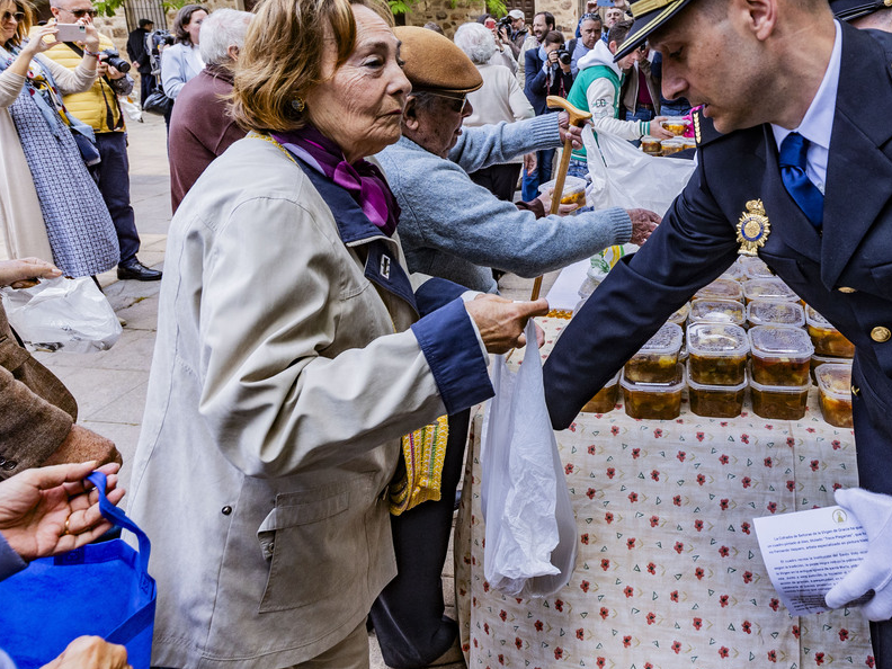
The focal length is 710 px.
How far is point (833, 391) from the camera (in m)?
2.014
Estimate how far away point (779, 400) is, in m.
2.027
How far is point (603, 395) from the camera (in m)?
2.117
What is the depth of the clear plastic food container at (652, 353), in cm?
207.2
